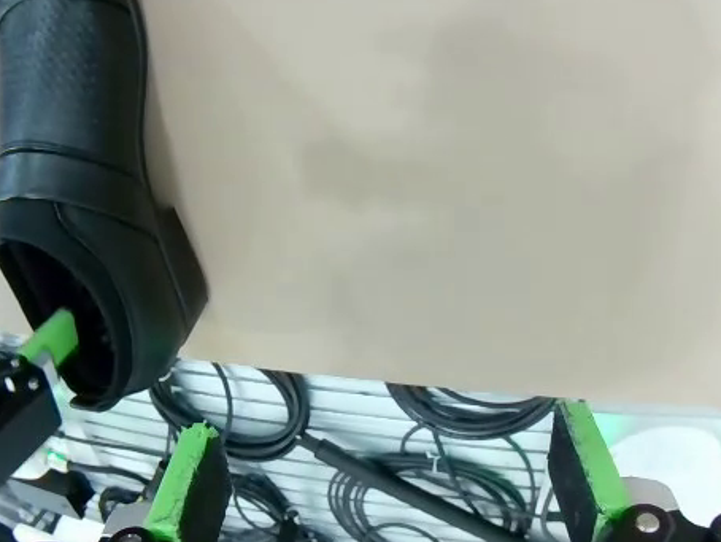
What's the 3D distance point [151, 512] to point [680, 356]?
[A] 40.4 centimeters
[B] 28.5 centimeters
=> [B] 28.5 centimeters
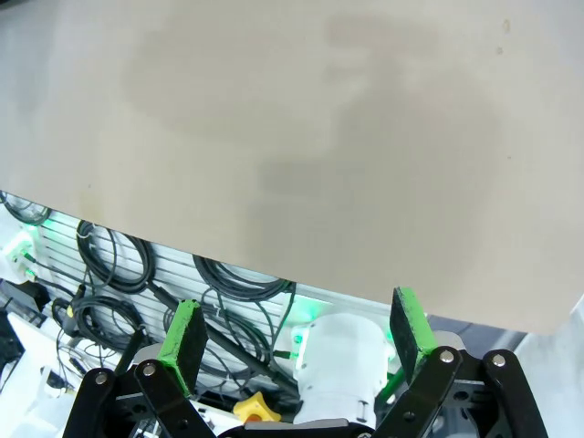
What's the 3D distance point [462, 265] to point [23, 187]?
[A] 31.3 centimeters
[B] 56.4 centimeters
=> [B] 56.4 centimeters
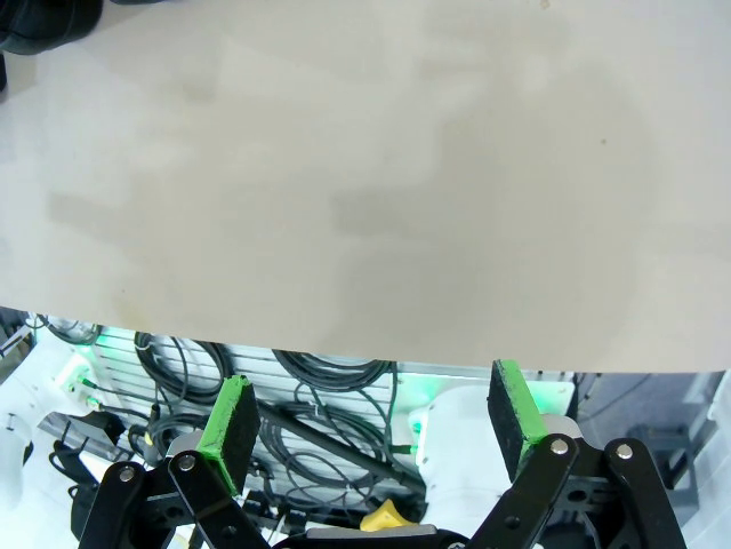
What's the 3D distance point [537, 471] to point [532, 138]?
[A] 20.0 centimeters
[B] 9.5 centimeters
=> [A] 20.0 centimeters
